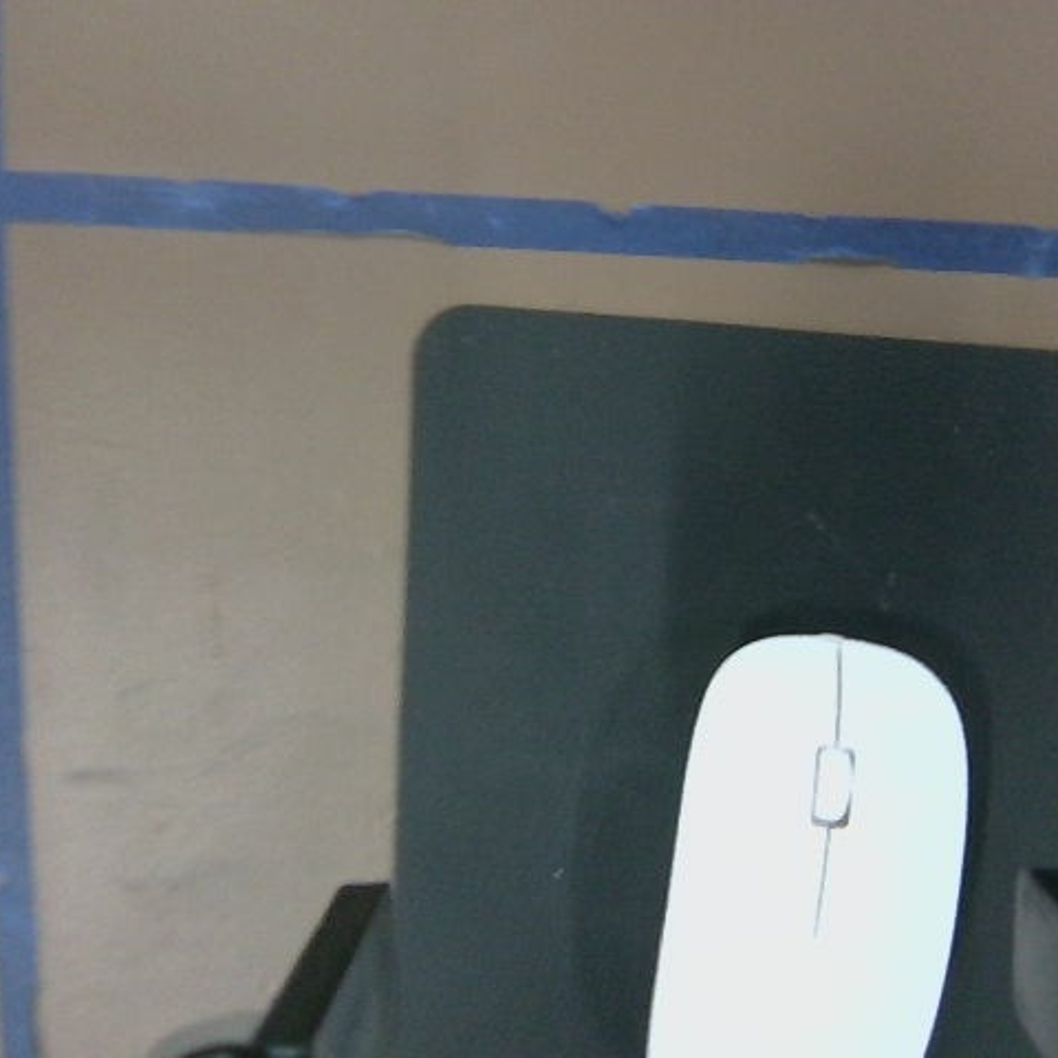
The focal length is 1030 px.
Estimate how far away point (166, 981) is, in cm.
22.6
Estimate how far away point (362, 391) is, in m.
0.21
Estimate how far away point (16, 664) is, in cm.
21.4
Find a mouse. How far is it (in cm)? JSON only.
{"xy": [823, 810], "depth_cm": 19.8}
